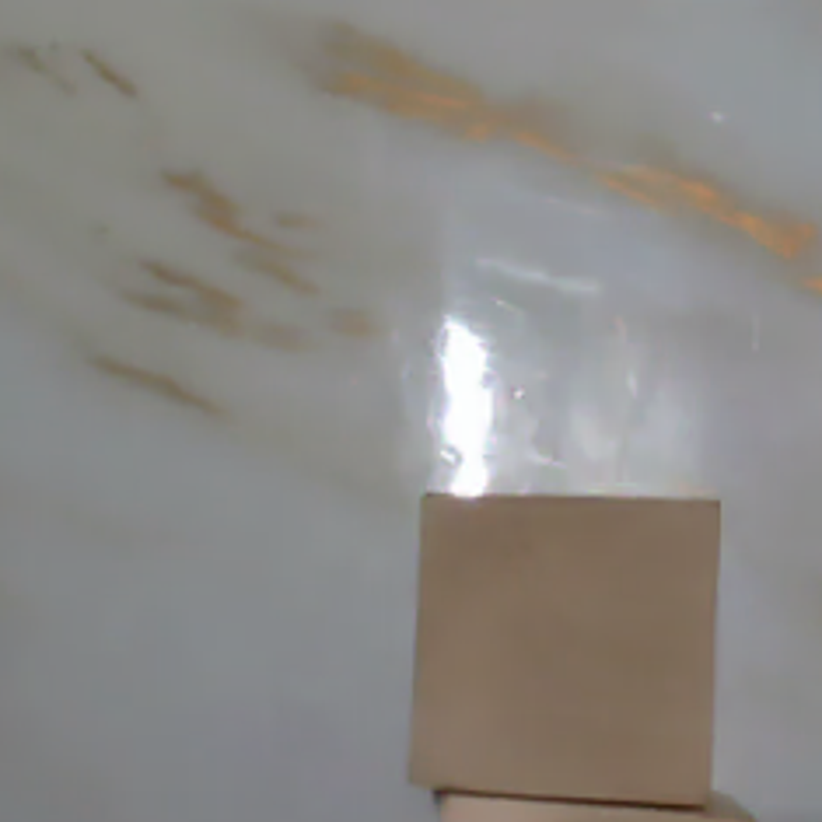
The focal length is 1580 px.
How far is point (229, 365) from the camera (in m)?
0.313
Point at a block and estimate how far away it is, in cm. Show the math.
Position in the image: (561, 669)
Opposite edges: (559, 794), (571, 497)
Size in pixels = √((571 − 559)² + (794 − 497)²) = 297 px
Real size ≈ 4.7 cm
Distance from the camera = focal length × real size ÷ size in pixels = 1580 × 4.7 ÷ 297 = 25.0 cm
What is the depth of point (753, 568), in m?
0.298
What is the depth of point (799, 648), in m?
0.296
